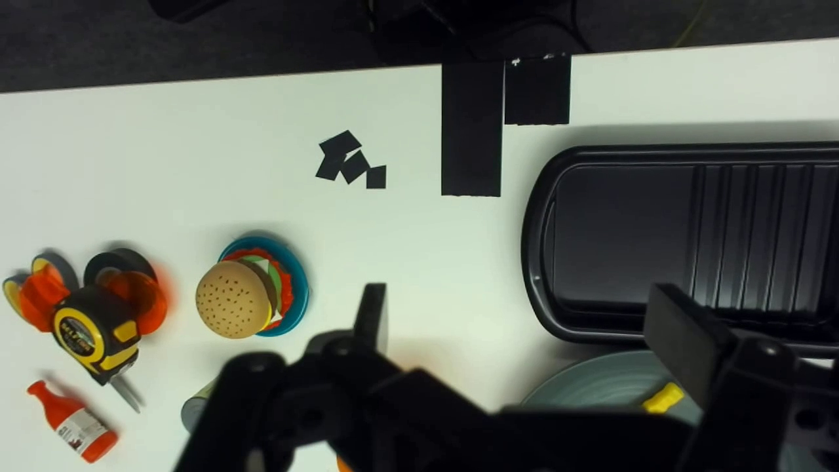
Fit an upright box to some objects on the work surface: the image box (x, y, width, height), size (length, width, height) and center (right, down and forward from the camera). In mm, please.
- black tape piece: [83, 248, 74, 38], [71, 32, 19], [-303, 29, 487] mm

